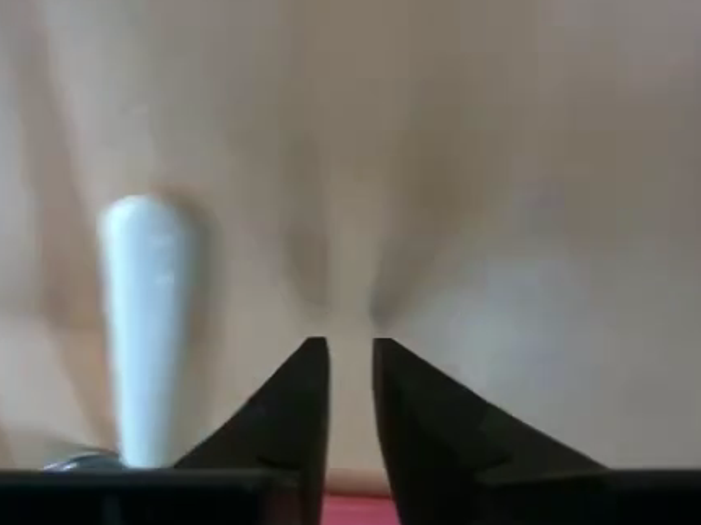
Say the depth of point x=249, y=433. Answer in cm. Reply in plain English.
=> Seen from the camera, point x=249, y=433 lies at a depth of 6.4 centimeters.
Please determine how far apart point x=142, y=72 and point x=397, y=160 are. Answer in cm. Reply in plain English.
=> A straight line from point x=142, y=72 to point x=397, y=160 would be 4.5 centimeters long.
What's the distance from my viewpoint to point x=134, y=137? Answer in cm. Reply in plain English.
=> The picture puts point x=134, y=137 at a depth of 9.3 centimeters.
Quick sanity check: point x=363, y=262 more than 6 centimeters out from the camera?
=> yes
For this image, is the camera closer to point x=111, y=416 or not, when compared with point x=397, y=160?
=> no
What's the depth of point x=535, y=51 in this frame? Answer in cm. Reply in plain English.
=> From the viewpoint of this photo, point x=535, y=51 is 7.7 centimeters away.
